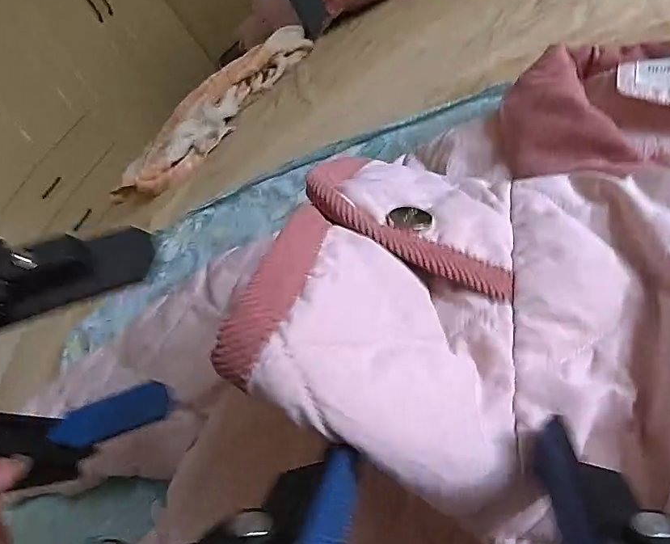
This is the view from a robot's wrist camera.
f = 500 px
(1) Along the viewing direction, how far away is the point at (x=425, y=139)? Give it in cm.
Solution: 37.2 cm.
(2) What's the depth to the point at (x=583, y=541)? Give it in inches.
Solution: 2.5 in.
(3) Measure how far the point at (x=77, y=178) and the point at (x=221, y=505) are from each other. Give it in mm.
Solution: 2120 mm.
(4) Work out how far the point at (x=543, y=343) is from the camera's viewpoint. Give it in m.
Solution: 0.120 m.
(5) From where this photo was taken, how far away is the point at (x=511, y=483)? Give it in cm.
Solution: 10.4 cm.
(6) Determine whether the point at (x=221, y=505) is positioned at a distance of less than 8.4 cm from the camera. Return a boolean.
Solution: False
